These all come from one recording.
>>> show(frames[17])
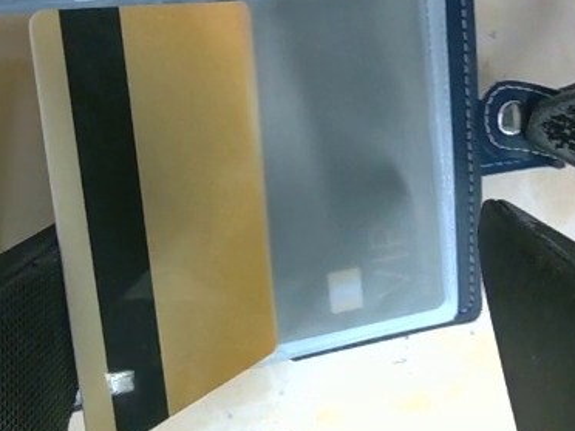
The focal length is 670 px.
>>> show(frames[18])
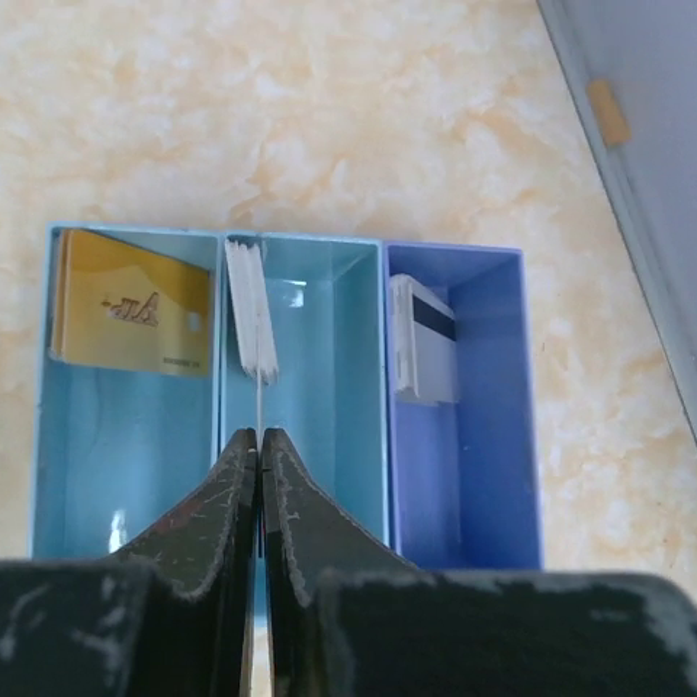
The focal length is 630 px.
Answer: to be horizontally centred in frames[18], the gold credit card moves right.
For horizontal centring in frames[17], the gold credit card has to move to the right.
